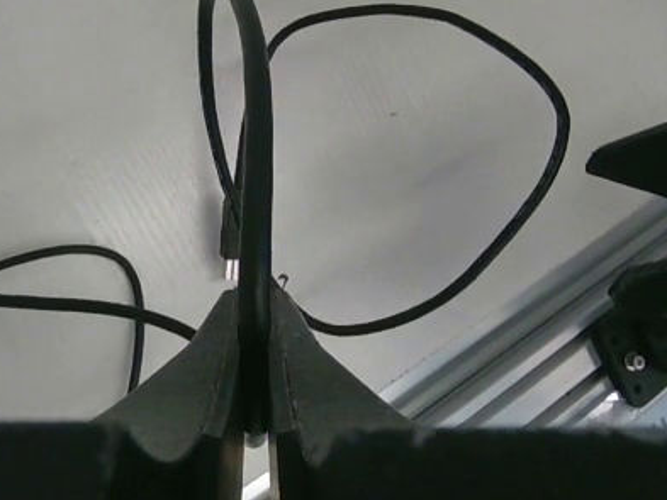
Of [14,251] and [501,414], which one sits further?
[501,414]

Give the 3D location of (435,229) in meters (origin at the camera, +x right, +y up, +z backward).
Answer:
(0.066, 0.014, -0.448)

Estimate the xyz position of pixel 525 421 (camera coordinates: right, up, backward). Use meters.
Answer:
(0.130, -0.117, -0.474)

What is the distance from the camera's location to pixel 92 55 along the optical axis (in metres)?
0.36

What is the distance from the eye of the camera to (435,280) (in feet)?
1.47

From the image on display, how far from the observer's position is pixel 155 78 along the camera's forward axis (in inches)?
14.60

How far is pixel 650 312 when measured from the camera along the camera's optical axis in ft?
0.76

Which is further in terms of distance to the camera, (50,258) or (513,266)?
(513,266)

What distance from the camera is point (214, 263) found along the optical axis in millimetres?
385

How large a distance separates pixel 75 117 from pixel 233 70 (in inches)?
3.81

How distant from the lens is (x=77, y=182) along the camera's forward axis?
0.35m

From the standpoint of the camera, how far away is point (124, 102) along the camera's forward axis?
1.193ft

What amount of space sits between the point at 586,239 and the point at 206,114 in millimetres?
291

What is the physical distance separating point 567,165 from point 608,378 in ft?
0.52

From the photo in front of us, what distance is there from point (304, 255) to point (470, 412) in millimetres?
158

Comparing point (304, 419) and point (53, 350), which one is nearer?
point (304, 419)

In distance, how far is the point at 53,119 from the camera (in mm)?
347

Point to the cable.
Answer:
(257, 116)
